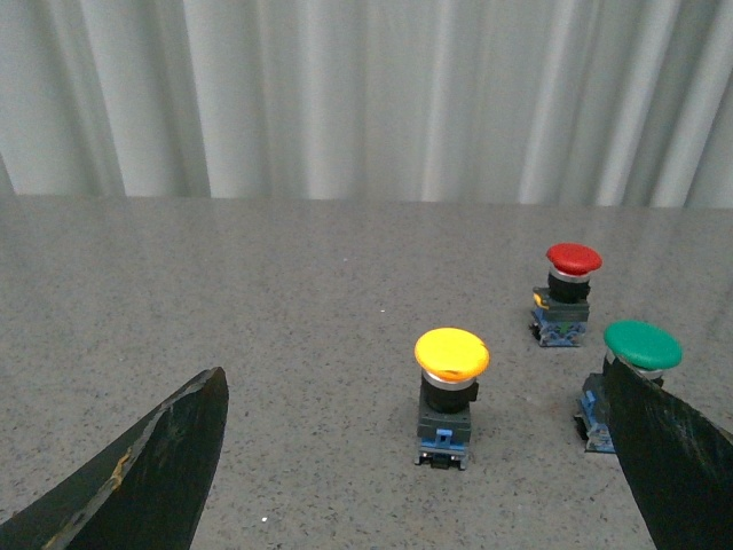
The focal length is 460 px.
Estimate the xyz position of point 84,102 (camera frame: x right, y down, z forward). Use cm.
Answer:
(-40.3, -25.6, 64.7)

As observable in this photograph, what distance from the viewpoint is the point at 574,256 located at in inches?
13.16

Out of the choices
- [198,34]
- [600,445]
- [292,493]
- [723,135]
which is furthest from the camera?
[723,135]

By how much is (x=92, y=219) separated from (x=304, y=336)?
401mm

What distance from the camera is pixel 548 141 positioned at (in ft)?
2.034

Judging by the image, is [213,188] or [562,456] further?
[213,188]

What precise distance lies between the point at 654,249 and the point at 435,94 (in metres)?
0.328

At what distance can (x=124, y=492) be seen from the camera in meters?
0.064

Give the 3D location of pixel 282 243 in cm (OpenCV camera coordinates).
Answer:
(-9.8, -4.5, 53.4)

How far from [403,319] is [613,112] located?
455 mm

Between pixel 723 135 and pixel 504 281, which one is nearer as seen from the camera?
pixel 504 281

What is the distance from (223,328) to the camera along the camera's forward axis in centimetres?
38.4

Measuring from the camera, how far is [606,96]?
1.994 ft

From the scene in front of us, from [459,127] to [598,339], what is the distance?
1.190 ft

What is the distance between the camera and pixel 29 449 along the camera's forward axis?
0.898ft

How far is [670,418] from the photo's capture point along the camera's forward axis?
0.262 feet

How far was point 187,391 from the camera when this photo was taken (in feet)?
0.278
